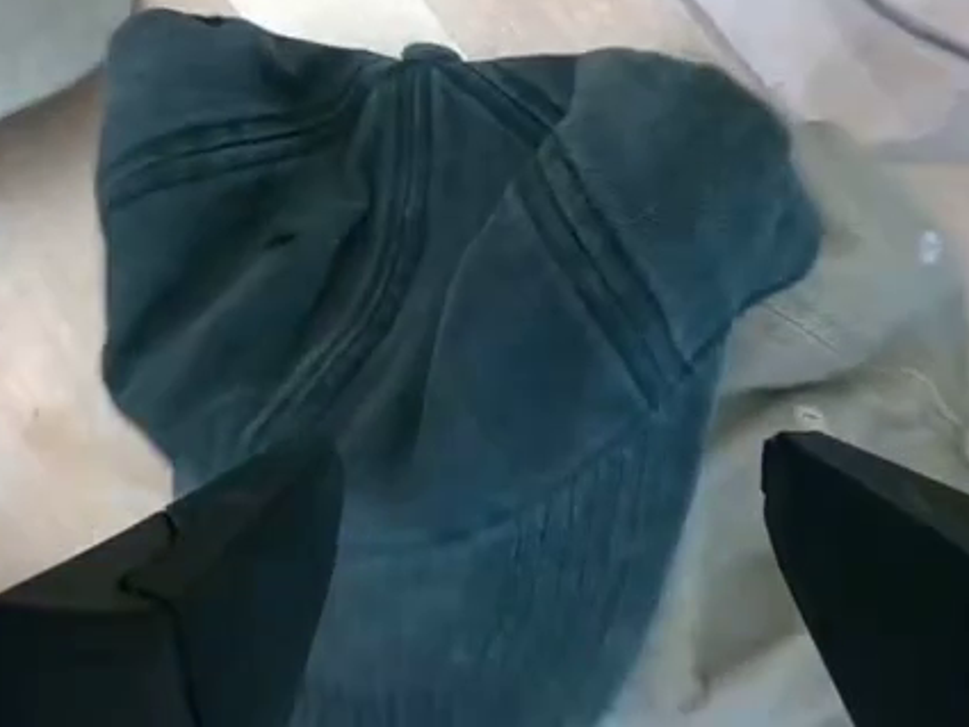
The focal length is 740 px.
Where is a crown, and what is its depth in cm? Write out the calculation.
Position in the image: (457, 295)
Edge pixels: (103, 356), (709, 410)
Apparent span = sqrt((709 - 103)^2 + (410 - 356)^2) = 608 px
Actual span: about 13.7 cm
Distance = focal length * actual span / apparent span = 740 * 13.7 / 608 = 16.7 cm
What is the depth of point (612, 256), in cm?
14.6
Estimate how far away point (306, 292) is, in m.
0.169
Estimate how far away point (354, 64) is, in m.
0.183
